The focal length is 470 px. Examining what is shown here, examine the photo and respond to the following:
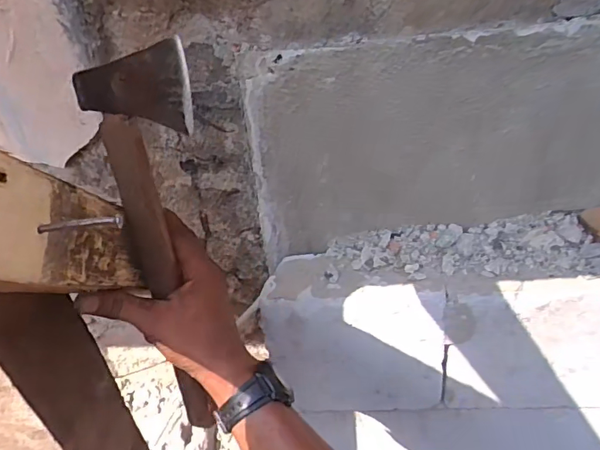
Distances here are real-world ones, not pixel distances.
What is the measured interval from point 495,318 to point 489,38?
285 millimetres

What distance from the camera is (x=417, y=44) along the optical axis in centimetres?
44.7

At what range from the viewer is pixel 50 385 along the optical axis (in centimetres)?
34.3

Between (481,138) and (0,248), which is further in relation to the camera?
(481,138)

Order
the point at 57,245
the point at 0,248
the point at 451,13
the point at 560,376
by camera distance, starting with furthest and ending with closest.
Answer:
the point at 560,376, the point at 451,13, the point at 57,245, the point at 0,248

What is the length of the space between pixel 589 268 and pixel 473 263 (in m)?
0.114

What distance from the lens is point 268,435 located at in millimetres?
348

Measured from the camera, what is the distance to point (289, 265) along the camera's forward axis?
55.6 centimetres

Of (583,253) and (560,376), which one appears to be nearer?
(583,253)

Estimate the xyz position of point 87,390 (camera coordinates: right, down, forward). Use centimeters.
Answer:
(-17.7, 13.8, 38.9)

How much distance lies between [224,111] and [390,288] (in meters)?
0.265

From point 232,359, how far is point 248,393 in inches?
1.23

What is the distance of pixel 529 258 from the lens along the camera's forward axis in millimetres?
507

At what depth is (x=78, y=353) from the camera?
382 millimetres

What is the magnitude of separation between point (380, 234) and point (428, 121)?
0.465 feet

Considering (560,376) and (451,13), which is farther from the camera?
(560,376)

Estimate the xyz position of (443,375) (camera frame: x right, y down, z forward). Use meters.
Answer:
(0.171, 0.179, 0.557)

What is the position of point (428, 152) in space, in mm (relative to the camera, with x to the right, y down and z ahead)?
(142, -80, 515)

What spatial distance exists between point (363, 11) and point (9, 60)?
366 millimetres

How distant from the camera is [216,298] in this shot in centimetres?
39.6

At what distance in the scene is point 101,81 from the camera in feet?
1.067

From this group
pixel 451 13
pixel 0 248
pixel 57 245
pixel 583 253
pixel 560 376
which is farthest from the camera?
pixel 560 376

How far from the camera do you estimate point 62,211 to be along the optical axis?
0.943ft
